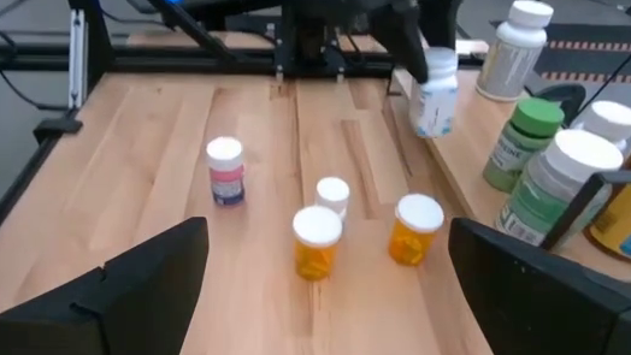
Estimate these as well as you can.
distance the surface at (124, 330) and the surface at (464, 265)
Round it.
I'd say 8 centimetres.
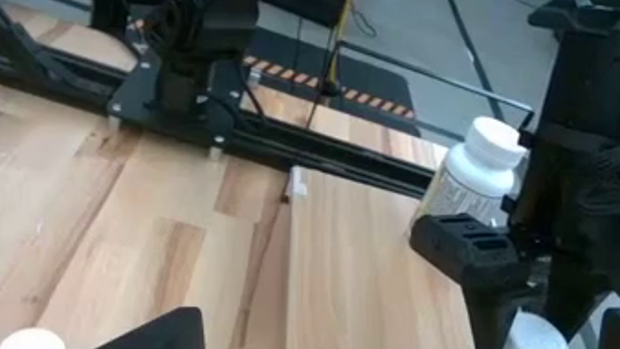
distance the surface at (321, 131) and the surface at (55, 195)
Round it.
I'd say 34 centimetres.
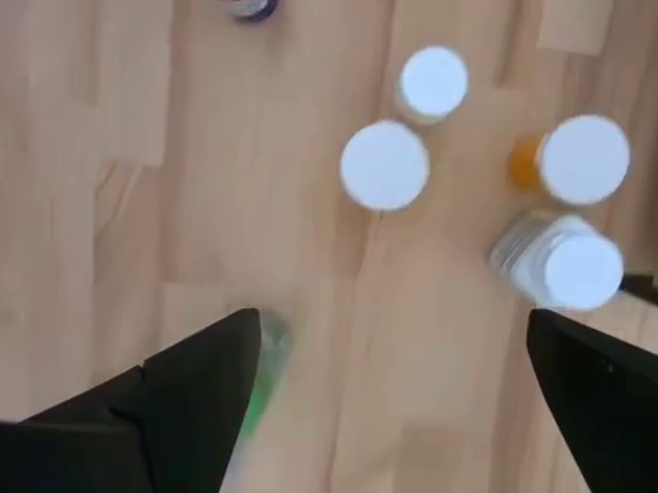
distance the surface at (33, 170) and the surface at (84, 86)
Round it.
I'd say 7 centimetres.
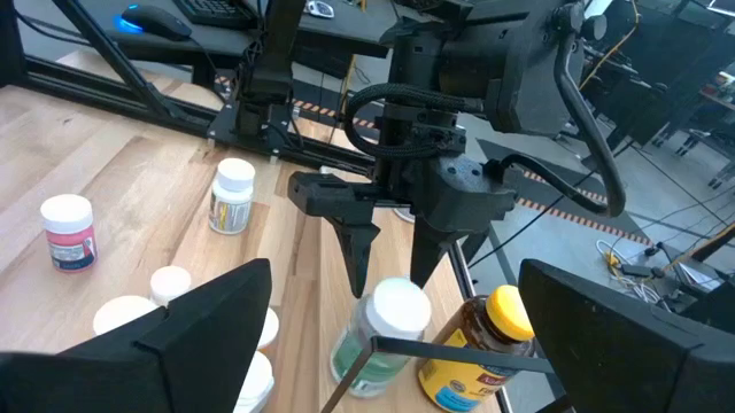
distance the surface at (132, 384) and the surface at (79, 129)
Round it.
I'd say 65 centimetres.
